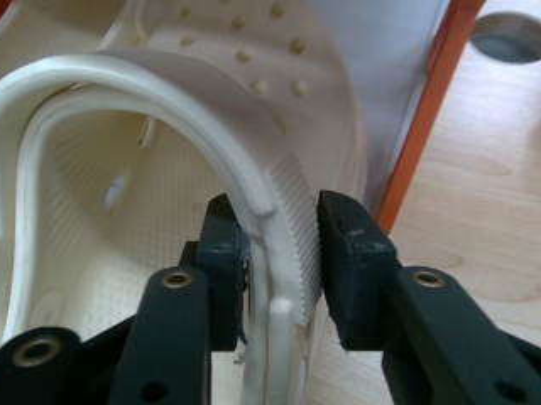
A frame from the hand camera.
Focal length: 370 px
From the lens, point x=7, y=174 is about 4 in away.
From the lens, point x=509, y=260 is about 7 in away.
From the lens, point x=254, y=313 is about 3 in away.
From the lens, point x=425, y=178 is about 8 in away.
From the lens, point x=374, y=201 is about 7 in away.
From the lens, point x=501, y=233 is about 7 in away.
